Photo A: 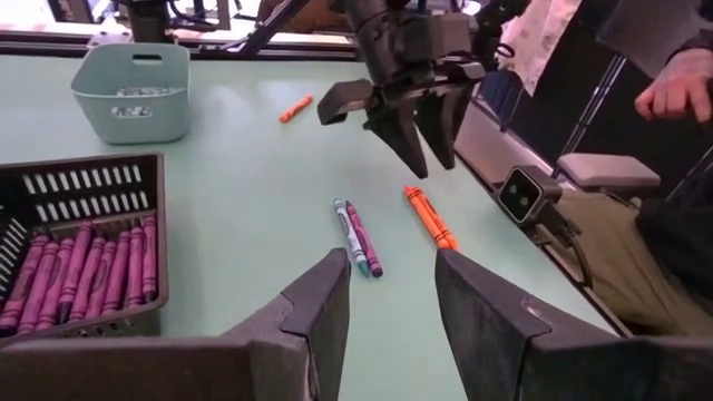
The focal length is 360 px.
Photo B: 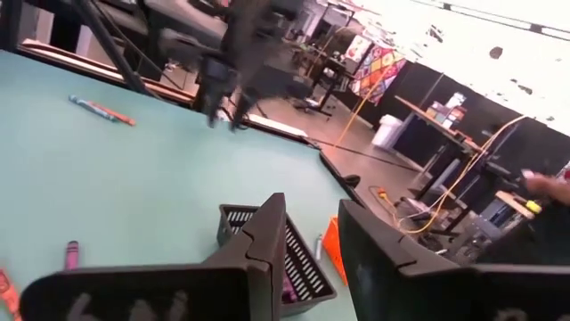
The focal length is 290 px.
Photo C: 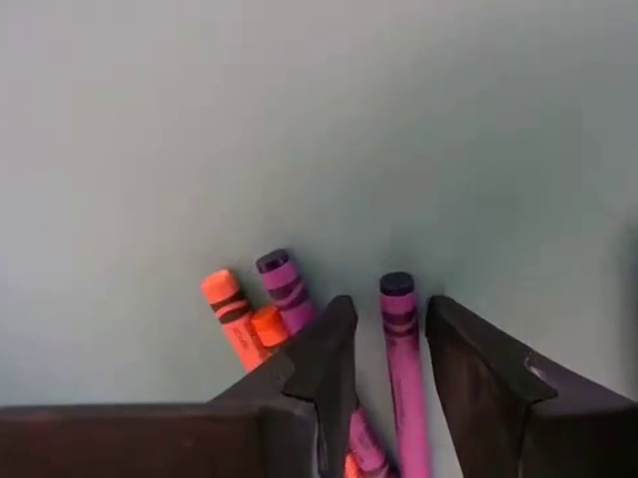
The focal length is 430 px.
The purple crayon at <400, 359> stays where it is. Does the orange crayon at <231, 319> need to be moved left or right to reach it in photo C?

right

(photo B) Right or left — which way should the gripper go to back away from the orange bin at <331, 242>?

left

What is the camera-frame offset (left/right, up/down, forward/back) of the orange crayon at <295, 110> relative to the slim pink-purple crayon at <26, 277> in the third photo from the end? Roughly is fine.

right by 128 mm, up by 179 mm, forward by 268 mm

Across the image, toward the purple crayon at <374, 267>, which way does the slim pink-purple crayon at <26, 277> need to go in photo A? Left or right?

right

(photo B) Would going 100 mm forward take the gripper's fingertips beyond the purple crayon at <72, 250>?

no

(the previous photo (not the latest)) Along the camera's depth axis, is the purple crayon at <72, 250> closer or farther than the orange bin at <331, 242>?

closer

